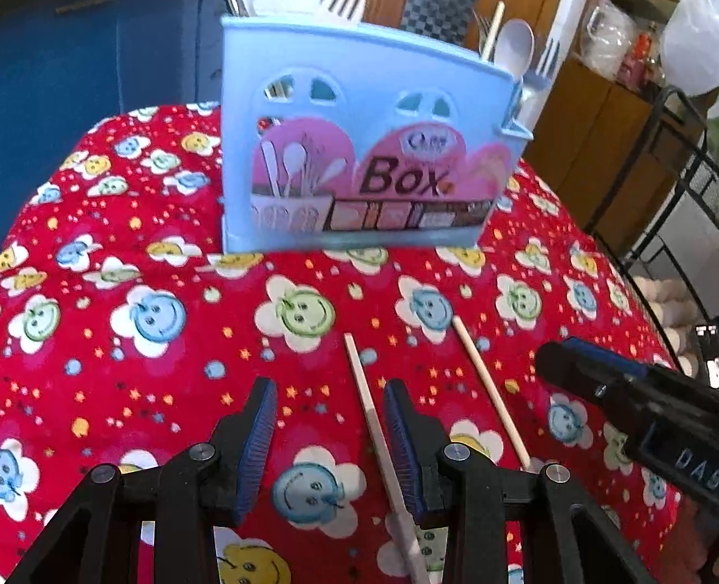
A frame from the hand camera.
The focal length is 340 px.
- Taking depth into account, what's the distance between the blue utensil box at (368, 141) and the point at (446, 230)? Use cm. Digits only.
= 9.7
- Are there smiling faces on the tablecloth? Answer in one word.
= Yes
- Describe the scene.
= A table is covered with a patterned cloth of smiling flowers, and a plastic holder with spoons and forks stands on it. Two thin sticks lie on the cloth in front of the holder, near the black gripper fingers. Behind the table are a brown cabinet and a black wire rack.
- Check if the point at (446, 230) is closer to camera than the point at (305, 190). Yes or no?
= No
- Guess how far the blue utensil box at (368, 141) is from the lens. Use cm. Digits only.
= 15.2
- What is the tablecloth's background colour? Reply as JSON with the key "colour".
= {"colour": "red"}
